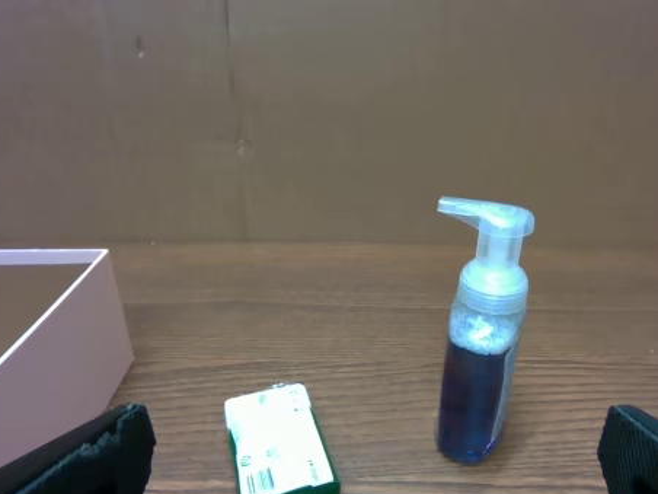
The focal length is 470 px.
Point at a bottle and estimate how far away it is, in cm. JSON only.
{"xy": [488, 306], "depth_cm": 28.1}
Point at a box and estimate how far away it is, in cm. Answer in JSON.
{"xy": [19, 349], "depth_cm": 25.1}
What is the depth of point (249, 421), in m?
0.31
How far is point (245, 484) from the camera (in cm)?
26.8
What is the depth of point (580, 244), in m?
0.65
